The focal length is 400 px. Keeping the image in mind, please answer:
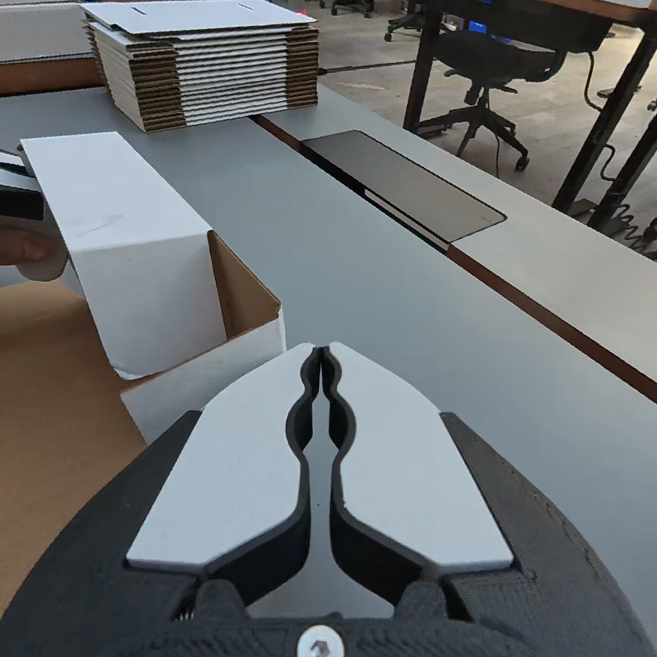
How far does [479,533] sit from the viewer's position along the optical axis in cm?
6.5

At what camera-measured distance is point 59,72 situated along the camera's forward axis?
0.584 m

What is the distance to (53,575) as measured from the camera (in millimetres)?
57

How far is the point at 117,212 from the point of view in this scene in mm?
161

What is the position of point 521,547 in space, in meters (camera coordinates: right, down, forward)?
(0.032, 0.036, 0.063)

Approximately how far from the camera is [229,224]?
0.383 metres

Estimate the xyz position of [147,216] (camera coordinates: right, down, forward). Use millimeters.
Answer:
(-71, -42, 161)

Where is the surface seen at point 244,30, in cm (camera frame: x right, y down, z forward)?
(-10.1, -34.9, 52.0)

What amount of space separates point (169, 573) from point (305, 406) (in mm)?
48

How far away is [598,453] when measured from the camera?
0.792 feet

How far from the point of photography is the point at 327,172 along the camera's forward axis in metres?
0.512

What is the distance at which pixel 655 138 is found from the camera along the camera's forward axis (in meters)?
1.545

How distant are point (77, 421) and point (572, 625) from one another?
245mm

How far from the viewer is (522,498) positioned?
7.2 cm

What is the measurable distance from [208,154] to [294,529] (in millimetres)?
494

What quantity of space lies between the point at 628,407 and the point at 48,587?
324 millimetres
